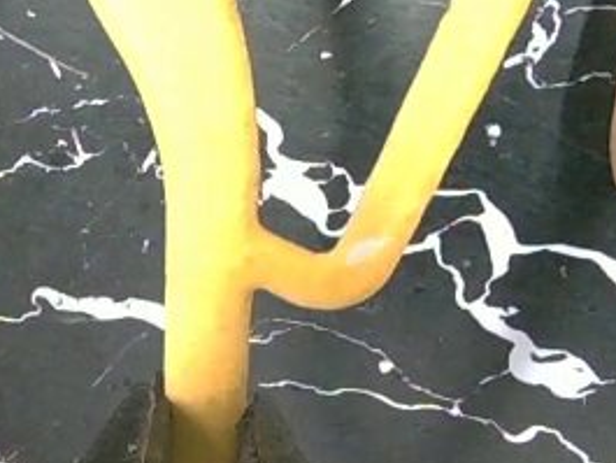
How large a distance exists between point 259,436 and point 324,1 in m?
0.110

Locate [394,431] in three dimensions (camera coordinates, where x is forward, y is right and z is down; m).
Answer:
(0.227, 0.021, 0.050)

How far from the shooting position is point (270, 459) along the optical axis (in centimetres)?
10.9

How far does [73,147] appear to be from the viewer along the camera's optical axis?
21.8 cm

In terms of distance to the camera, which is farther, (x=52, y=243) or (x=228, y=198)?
(x=52, y=243)

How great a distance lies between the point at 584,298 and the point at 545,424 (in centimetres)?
3.3

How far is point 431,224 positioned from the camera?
0.209 meters

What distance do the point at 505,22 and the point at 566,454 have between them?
0.477 feet

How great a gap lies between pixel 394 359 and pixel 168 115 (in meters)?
0.124

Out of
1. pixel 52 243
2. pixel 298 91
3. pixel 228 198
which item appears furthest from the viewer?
pixel 52 243

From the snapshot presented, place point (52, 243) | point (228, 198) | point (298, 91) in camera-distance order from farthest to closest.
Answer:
point (52, 243), point (298, 91), point (228, 198)

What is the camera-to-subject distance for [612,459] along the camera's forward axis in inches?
8.65

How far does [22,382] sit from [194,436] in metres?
0.131

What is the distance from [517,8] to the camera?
0.341ft

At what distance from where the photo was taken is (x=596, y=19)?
0.191 meters

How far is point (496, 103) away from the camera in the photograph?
0.654 ft

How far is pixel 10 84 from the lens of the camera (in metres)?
0.216

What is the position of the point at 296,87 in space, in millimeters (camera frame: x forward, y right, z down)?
(205, -3, -32)

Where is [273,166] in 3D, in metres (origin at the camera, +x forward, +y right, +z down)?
(0.211, -0.008, -0.015)

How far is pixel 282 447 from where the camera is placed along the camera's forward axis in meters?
0.116

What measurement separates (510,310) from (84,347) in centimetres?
10.8

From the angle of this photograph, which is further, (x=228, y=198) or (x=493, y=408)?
(x=493, y=408)

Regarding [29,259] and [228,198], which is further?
[29,259]
